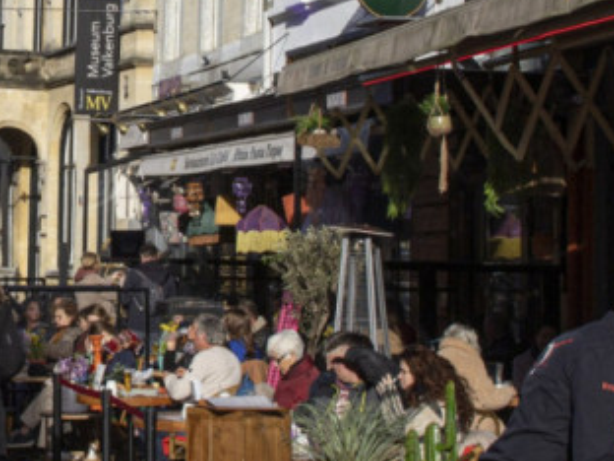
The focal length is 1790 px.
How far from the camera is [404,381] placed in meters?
9.91

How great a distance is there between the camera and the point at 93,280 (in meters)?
21.7

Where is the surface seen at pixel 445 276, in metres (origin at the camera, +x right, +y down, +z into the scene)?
(1.35, 0.45, 17.53)

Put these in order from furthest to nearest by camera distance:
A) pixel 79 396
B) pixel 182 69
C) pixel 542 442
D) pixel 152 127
pixel 182 69 → pixel 152 127 → pixel 79 396 → pixel 542 442

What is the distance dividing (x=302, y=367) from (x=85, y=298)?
30.8 ft

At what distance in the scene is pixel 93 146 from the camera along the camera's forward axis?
3314 cm

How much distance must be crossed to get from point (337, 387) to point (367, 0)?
702 centimetres

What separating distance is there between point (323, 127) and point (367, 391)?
4647 millimetres

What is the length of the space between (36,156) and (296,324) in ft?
70.4

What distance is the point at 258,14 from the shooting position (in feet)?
76.9

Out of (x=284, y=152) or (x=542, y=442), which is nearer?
(x=542, y=442)

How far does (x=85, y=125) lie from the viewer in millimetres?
33103

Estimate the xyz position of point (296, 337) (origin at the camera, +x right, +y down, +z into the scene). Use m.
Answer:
(-0.08, 0.75, 12.63)

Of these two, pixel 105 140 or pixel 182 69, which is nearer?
pixel 182 69

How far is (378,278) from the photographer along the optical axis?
1406 cm

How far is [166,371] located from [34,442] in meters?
1.61

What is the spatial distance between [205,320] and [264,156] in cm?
396

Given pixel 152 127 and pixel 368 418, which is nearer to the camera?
pixel 368 418

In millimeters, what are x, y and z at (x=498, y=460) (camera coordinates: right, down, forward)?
(596, 713, 5603)

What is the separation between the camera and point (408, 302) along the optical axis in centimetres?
1825

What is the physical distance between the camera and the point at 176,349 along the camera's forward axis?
1593 cm

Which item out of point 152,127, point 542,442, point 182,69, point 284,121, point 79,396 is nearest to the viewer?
point 542,442

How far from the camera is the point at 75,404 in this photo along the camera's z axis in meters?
14.4
